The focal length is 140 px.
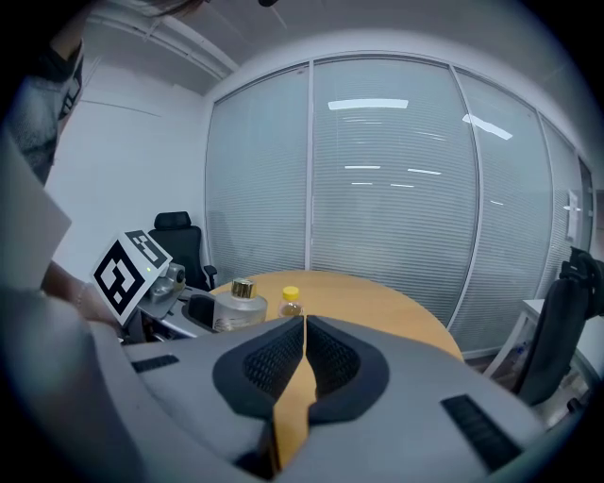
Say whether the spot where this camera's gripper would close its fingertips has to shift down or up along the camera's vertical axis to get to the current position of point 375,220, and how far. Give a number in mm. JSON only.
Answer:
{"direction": "up", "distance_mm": 198}

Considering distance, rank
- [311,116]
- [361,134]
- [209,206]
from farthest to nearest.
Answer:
[209,206]
[311,116]
[361,134]

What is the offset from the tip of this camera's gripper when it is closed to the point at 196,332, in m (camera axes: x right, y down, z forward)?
(-0.097, 0.032, 0.001)

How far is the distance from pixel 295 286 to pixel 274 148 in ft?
3.07

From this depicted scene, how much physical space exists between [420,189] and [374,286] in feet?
2.00

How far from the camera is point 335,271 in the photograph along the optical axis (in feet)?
3.01

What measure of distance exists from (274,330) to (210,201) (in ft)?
4.93

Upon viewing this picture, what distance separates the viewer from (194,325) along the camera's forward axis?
113 millimetres

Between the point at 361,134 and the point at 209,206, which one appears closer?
the point at 361,134

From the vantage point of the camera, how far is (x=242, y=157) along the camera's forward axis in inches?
39.49

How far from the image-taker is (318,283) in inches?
29.50

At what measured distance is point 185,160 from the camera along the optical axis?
3.619ft

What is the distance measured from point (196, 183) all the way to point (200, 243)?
25.42 inches

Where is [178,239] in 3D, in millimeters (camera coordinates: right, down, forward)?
(-1165, -56, 1097)

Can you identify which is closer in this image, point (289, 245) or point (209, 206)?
point (289, 245)

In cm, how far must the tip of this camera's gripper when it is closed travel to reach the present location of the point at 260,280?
70.3

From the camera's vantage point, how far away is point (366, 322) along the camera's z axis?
0.45 m

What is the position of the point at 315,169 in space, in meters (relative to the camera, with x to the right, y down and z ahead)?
(0.080, -0.479, 0.840)

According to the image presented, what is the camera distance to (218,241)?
126.1 centimetres

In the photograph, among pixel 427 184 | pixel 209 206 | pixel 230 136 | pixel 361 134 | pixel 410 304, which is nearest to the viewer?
pixel 410 304

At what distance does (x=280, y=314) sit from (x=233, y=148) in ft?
4.34

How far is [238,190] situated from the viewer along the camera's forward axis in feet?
3.51

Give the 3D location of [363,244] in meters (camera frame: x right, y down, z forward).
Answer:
(0.366, -0.002, 0.824)

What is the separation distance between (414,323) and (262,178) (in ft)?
3.91

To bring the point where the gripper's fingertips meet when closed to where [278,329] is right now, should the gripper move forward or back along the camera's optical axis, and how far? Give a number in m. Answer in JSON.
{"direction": "back", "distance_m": 0.024}

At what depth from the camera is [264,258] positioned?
109.4 centimetres

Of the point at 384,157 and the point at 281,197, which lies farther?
the point at 281,197
